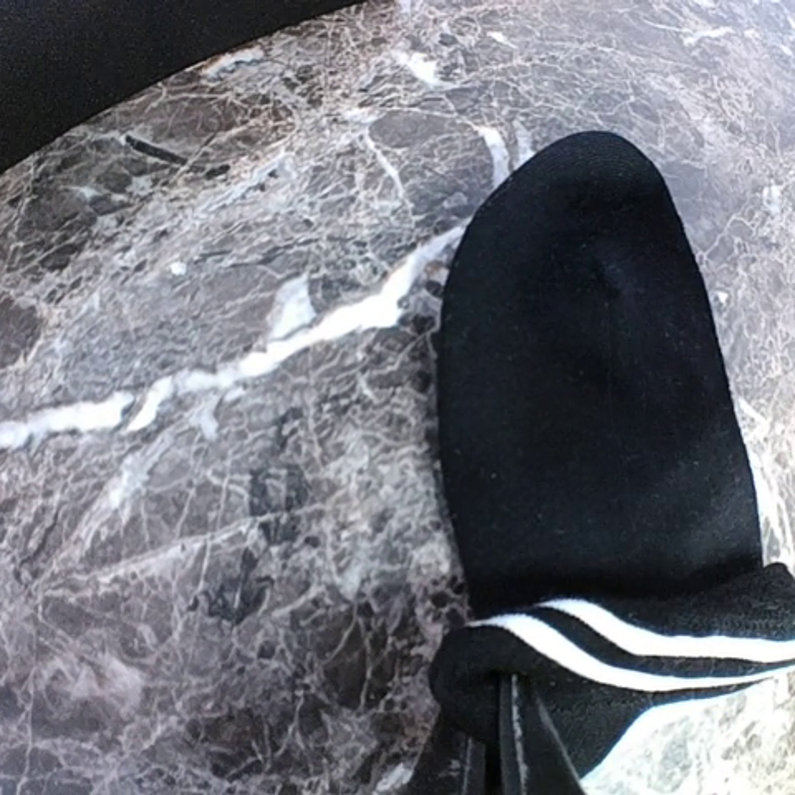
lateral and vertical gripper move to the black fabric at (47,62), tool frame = 9 centimetres left; 12 centimetres up
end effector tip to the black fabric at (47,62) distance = 15 centimetres
